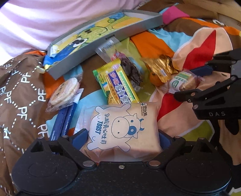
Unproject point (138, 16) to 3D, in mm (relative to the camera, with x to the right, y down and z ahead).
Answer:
(62, -332, 326)

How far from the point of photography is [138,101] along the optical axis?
0.187m

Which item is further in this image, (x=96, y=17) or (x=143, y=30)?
(x=96, y=17)

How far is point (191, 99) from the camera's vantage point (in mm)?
132

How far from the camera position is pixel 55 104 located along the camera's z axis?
19.1 cm

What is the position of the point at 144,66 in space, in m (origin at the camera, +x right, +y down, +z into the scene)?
(0.048, -0.080, 0.228)

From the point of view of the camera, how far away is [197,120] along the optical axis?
0.135 metres

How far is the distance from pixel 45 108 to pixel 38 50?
0.259m

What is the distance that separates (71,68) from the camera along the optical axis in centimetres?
24.0

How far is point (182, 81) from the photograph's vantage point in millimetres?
170

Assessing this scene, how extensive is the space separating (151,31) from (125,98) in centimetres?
21.8

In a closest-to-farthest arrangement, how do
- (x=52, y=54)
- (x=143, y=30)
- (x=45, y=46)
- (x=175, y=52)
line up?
(x=175, y=52), (x=143, y=30), (x=52, y=54), (x=45, y=46)

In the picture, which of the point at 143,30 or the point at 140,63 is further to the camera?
the point at 143,30

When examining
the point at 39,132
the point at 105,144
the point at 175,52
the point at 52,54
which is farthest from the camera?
the point at 52,54

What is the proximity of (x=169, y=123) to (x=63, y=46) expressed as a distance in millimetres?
437

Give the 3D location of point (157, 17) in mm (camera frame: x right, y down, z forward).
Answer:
(100, -247, 238)

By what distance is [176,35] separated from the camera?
24.1 centimetres

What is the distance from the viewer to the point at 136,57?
0.236m

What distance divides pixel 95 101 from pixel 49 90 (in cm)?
14.3

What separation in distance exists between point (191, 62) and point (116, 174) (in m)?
0.238

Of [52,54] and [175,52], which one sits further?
[52,54]

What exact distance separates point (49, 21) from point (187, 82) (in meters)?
0.507

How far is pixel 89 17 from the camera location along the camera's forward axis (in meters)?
0.348
